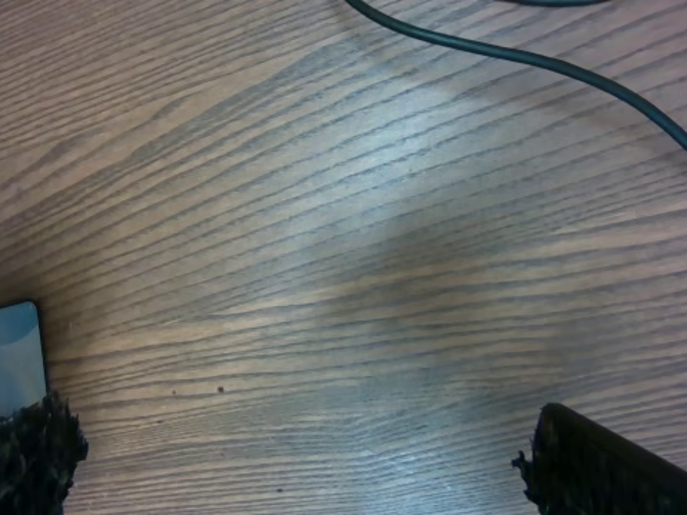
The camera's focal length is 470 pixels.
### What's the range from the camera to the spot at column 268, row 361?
25.6 centimetres

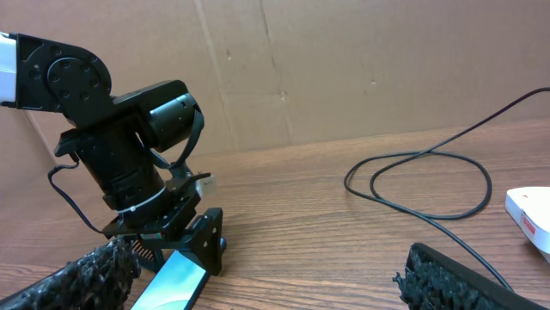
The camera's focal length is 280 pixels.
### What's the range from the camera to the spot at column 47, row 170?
92.6 centimetres

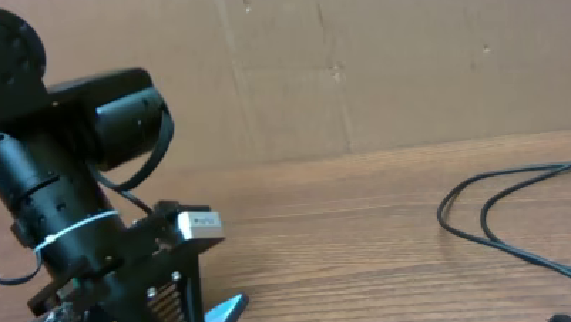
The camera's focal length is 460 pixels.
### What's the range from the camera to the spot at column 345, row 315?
36.5 centimetres

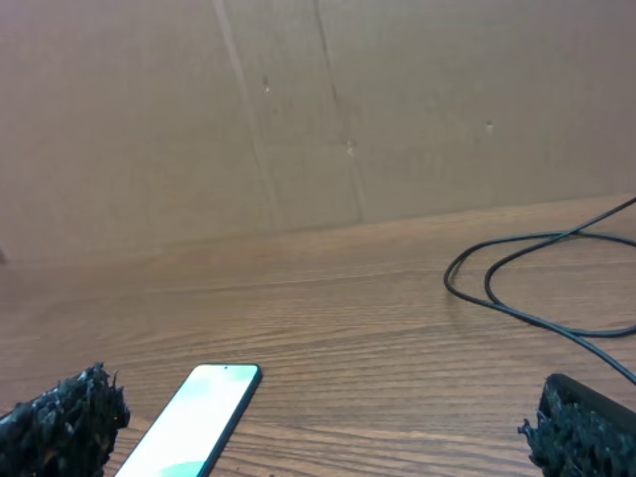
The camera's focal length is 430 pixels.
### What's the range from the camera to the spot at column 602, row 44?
47.1 centimetres

